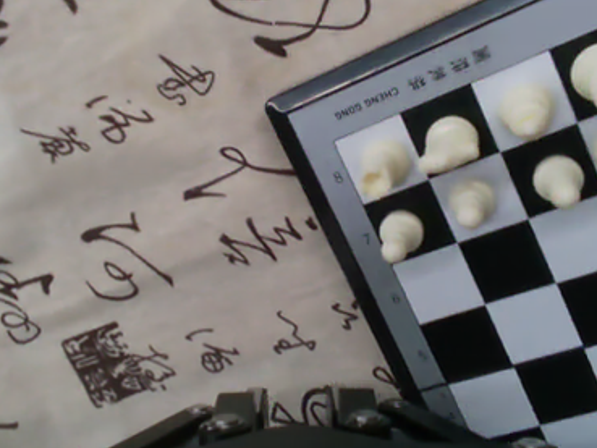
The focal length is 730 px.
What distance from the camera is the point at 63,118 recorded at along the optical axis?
25.9cm

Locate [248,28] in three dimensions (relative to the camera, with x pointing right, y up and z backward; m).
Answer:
(-0.016, 0.063, -0.232)

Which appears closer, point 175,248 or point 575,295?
point 575,295

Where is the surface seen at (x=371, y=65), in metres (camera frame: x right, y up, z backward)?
(0.022, 0.047, -0.215)

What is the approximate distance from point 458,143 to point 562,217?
0.04 meters

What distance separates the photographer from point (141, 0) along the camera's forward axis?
23.8 centimetres

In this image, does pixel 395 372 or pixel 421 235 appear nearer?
pixel 421 235

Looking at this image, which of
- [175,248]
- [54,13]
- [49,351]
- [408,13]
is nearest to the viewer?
[408,13]

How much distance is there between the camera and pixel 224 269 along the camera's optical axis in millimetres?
266

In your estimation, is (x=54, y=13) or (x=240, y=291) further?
(x=240, y=291)

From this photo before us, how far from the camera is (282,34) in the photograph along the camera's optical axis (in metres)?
0.23

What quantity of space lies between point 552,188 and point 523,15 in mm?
48

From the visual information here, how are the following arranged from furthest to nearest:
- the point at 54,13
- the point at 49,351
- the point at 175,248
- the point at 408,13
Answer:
the point at 49,351
the point at 175,248
the point at 54,13
the point at 408,13

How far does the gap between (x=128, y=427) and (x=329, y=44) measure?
177 millimetres

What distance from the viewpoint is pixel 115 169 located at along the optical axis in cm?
26.2

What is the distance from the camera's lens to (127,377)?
29.5 centimetres

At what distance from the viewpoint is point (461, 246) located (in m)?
0.23

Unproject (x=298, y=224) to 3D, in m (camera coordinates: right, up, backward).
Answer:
(0.000, 0.000, -0.250)

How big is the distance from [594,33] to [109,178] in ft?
0.55

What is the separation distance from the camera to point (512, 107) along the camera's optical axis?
0.657 feet

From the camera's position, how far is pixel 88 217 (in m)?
0.27

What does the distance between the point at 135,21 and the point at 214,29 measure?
0.091 ft

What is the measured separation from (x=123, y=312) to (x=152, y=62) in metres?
0.10
